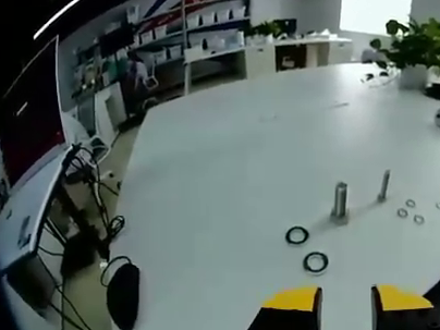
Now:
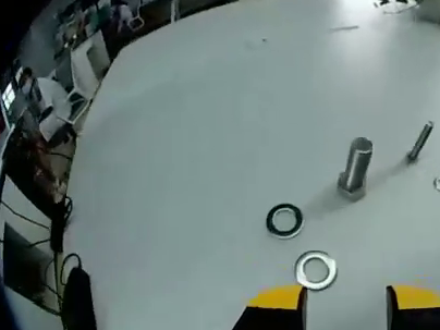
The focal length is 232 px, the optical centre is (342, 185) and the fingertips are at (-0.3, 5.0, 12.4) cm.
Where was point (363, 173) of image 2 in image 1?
[344, 205]
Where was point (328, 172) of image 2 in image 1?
[324, 208]
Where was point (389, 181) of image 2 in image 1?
[366, 212]
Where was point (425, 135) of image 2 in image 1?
[386, 180]
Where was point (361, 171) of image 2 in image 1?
[343, 204]
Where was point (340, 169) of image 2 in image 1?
[332, 205]
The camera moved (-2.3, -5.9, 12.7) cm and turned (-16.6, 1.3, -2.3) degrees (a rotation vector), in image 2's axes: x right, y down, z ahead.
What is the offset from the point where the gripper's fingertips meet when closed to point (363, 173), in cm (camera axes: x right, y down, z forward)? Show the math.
In image 1: (344, 205)
Lens distortion: small
Corrected for the turn = (344, 205) rotated by (16.6, -1.3, 2.3) degrees = (339, 137)
Shift in y = 137 − 173 = -36 px
Pixels from centre = 137 − 185 = -48 px
Depth = (focal length × move down − pixels from centre × move ahead) / shift = (232 × (-5.9) − (-48) × 12.7) / (-36) = (-1368.8 − (-609.6)) / (-36) = -759.2 / (-36) = 21.1 cm
Right of the camera = (x − centre x) × depth / focal length = (363 − 342) × 21.1 / 232 = 1.9 cm
Down from the camera = (y − centre y) × depth / focal length = (173 − 185) × 21.1 / 232 = -1.1 cm
Offset = (right, down, depth) − fingertips = (1.9, -1.1, 21.1) − (-0.3, 5.0, 12.4) = (2.2, -6.1, 8.7) cm
Would the fingertips close on that exact spot? no
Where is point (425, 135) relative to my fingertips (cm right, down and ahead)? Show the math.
In image 1: (386, 180)
Lens distortion: too large to triangulate
Depth ≈ 23.2 cm
Right of the camera ≈ 8.8 cm
Down from the camera ≈ -5.3 cm
Offset = (right, down, depth) − fingertips = (8.8, -5.3, 23.2) − (-0.3, 5.0, 12.4) = (9.1, -10.3, 10.8) cm
Would the fingertips close on that exact spot? no
